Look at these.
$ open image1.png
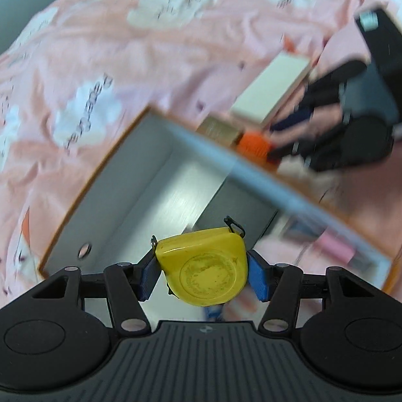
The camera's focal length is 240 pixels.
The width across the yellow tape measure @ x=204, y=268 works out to 45 millimetres.
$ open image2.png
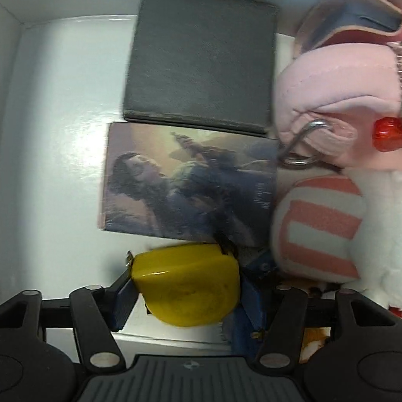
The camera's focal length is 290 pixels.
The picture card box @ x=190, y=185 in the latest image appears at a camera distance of 132 millimetres.
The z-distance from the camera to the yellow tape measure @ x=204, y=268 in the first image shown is 125 millimetres.
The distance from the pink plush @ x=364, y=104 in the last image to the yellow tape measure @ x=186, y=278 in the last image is 98 millimetres.
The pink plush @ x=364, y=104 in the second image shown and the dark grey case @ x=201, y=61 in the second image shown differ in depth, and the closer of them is the pink plush.
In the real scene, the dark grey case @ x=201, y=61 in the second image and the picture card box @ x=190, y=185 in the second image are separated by 59 millimetres, point to point.
